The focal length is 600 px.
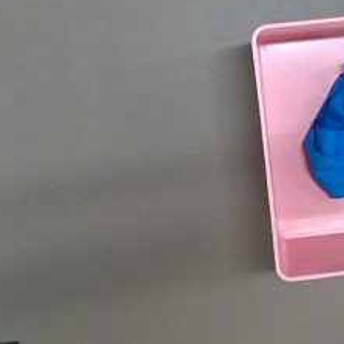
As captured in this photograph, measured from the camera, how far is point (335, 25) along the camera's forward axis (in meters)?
0.548

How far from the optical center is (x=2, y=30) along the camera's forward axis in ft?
2.115

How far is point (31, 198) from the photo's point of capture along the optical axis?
2.214 feet

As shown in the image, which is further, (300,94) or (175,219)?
(175,219)

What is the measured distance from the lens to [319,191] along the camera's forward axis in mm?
639

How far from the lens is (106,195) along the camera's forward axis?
66.5 centimetres

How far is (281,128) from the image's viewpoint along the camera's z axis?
0.631 metres

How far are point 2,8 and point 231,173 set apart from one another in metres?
0.299

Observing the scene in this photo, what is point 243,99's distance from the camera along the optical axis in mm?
631

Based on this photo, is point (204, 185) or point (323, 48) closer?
point (323, 48)

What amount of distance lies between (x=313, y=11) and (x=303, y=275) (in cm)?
27.1

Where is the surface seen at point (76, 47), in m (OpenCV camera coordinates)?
(-0.100, -0.133, 0.640)

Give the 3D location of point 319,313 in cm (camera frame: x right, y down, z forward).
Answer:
(16.6, 15.8, 66.4)

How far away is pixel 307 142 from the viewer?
0.617 metres

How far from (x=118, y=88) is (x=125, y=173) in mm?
92

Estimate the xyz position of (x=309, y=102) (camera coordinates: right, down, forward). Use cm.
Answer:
(14.7, -7.4, 62.3)

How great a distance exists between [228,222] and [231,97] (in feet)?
0.448

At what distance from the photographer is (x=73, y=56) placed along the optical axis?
64.2cm

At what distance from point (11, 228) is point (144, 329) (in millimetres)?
184

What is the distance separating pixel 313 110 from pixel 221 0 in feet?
0.497
